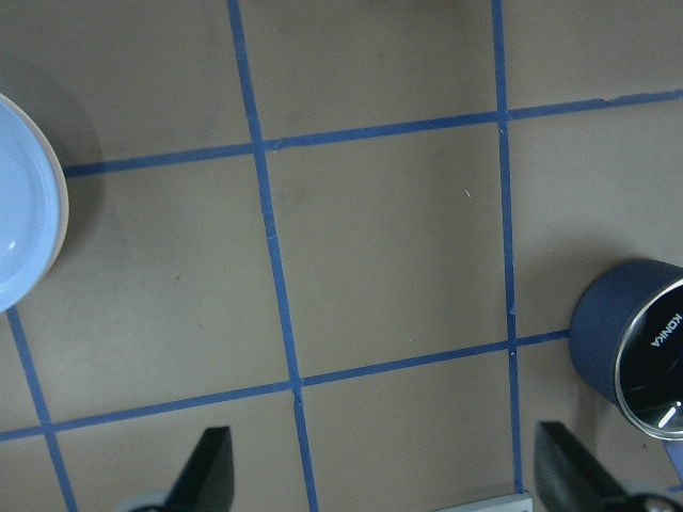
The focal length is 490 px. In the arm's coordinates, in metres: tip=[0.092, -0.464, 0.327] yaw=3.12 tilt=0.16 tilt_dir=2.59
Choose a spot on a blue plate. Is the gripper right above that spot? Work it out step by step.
Blue plate: at (34, 203)
Spot straight below the gripper: (308, 257)
Gap right in the picture ~ -0.240 m
Gap up in the picture ~ 0.059 m
Picture right, in the arm's axes = (cos(yaw), sin(yaw)) = (cos(3.12), sin(3.12)) = (-1.000, 0.022)
Picture up, in the arm's axes = (-sin(yaw), cos(yaw)) = (-0.022, -1.000)
Move = gap right * picture right + gap up * picture up = -0.240 * (-1.000, 0.022) + 0.059 * (-0.022, -1.000) = (0.239, -0.064) m
Goal = tip + move = (0.092, -0.464) + (0.239, -0.064) = (0.331, -0.528) m
Distance to move = sqrt(0.239**2 + (-0.064)**2) = 0.247 m
Lined up (within 0.02 m)? 0.247 >= 0.02, so no
